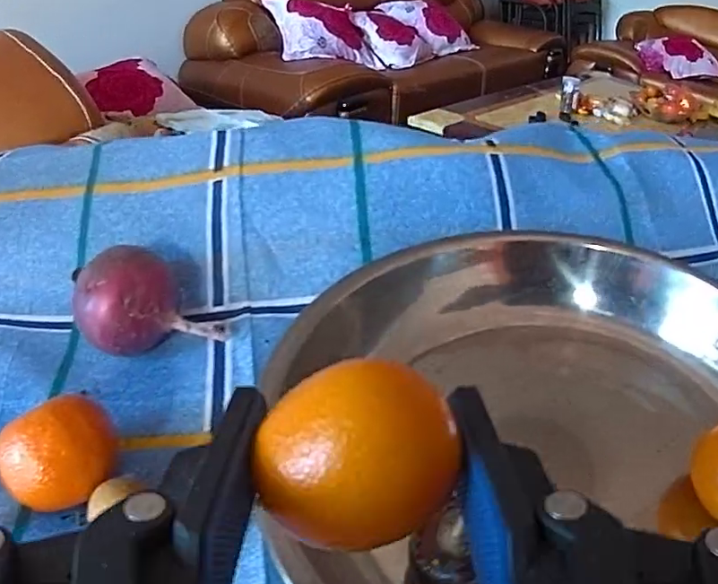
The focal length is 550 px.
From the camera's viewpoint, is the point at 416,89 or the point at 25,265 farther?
the point at 416,89

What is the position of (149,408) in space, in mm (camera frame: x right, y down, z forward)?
(-91, 51, 223)

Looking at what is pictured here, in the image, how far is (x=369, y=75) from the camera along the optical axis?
2073 millimetres

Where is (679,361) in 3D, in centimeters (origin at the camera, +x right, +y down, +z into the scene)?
(15.7, 3.6, 23.6)

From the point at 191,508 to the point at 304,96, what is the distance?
1981mm

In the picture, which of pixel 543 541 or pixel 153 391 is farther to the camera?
pixel 153 391

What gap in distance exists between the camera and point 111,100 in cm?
162.5

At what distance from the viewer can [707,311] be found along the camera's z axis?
0.229m

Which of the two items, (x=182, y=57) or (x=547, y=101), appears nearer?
(x=547, y=101)

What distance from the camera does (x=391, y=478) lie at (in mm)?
90

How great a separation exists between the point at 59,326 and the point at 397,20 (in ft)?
8.684

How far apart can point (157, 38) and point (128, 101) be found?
2.670 ft

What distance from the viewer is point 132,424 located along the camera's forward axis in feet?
0.707

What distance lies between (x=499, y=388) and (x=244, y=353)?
116 mm

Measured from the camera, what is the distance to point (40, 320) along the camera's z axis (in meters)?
0.259

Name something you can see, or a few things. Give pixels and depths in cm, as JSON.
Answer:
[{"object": "desk", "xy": [12, 226], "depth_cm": 27.2}, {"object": "steel bowl", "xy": [416, 298], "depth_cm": 25.2}, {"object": "stem", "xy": [197, 327], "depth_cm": 24.5}]

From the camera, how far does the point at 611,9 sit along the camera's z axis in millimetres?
3408

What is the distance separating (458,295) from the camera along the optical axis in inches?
10.22
